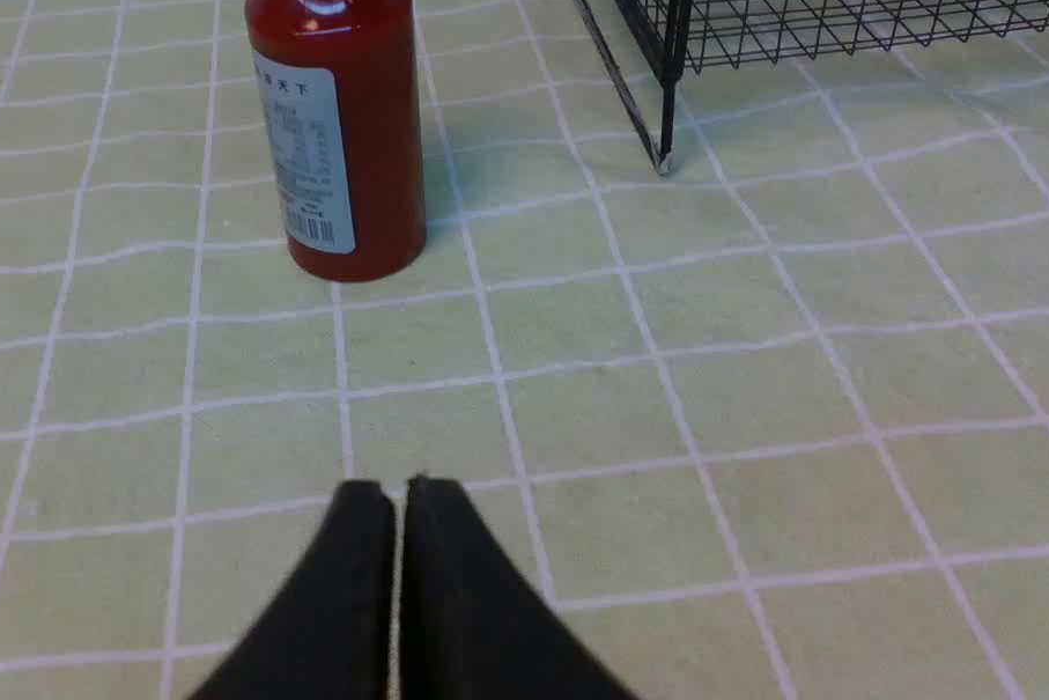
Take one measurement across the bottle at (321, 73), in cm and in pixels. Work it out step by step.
Physical size ≈ 4.8 cm
Edge pixels: (256, 78), (415, 68)
Apparent size = sqrt((415 - 256)^2 + (78 - 68)^2) = 159 px
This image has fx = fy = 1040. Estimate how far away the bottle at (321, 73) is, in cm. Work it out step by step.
Distance from the camera = focal length * physical size / apparent size = 1040 * 4.8 / 159 = 31.4 cm
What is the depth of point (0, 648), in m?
0.263
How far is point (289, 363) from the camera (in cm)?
32.8
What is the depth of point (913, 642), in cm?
24.3
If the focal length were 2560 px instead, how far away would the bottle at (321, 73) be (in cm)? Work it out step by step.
Distance from the camera = focal length * physical size / apparent size = 2560 * 4.8 / 159 = 77.3 cm
